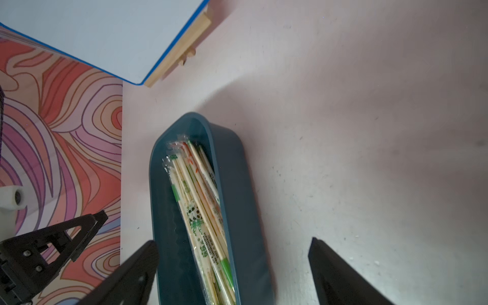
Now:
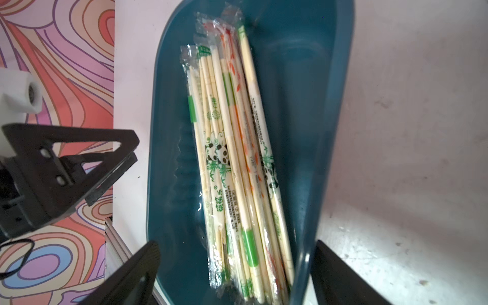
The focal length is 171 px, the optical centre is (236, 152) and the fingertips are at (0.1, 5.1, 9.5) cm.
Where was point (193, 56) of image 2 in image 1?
[170, 161]
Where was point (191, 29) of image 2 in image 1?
[165, 149]
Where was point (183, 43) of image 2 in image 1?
[163, 156]
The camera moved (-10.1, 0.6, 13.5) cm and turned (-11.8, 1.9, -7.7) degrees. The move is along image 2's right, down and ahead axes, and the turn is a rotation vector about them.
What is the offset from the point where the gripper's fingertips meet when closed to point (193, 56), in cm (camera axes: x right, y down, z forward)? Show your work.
In image 1: (170, 161)
Lens distortion: small, but non-square pixels can throw off triangulation
Depth by eye ≈ 17.2 cm
Right of the camera ≈ -4.4 cm
Down from the camera ≈ -9.0 cm
Offset = (right, down, depth) - fingertips = (-4.4, -9.0, 17.2) - (0.1, 5.1, 9.5) = (-4.5, -14.1, 7.7) cm
Between the fingers? no
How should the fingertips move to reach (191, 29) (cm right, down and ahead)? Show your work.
In image 1: (165, 149)
Lens distortion: small, but non-square pixels can throw off triangulation
Depth by eye ≈ 15.6 cm
Right of the camera ≈ -4.1 cm
Down from the camera ≈ -10.5 cm
Offset = (right, down, depth) - fingertips = (-4.1, -10.5, 15.6) - (0.1, 5.1, 9.5) = (-4.2, -15.6, 6.1) cm
Between the fingers? no
